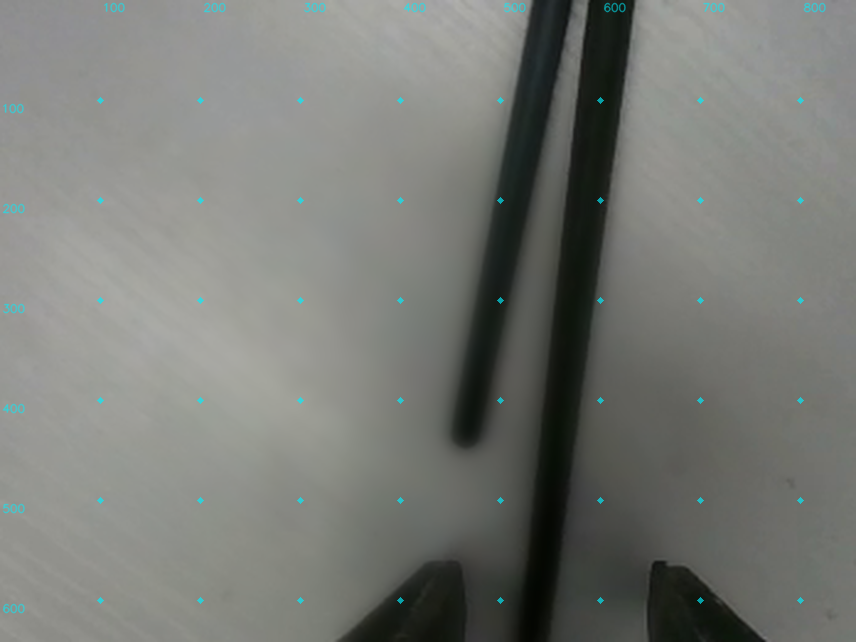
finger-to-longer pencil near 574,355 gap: 36 millimeters
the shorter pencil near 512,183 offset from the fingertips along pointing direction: 32 millimeters
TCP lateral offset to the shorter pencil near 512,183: left by 6 millimeters
